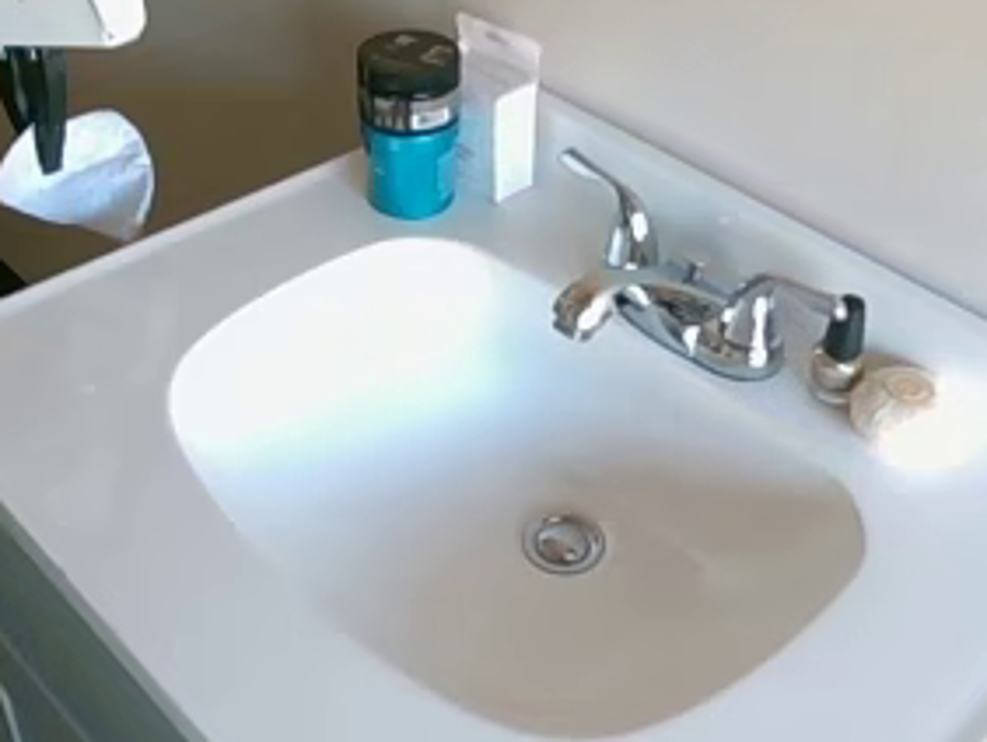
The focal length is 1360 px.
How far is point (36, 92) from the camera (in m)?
0.978
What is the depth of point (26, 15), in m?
0.946
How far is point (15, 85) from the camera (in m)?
0.984
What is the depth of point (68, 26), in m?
0.934
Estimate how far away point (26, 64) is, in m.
0.973
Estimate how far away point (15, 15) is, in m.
0.950
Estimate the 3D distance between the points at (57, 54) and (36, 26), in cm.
3.4
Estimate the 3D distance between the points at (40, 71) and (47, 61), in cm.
0.9
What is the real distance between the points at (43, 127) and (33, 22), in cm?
8.2
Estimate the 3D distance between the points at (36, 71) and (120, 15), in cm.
9.3
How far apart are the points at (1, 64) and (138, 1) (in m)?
0.124
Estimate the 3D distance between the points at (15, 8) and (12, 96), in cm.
7.2
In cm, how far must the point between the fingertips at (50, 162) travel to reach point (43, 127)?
3.5
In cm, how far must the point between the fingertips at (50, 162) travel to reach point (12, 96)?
5.6
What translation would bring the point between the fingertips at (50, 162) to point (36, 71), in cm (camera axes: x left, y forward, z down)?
-0.4, -4.2, -6.3
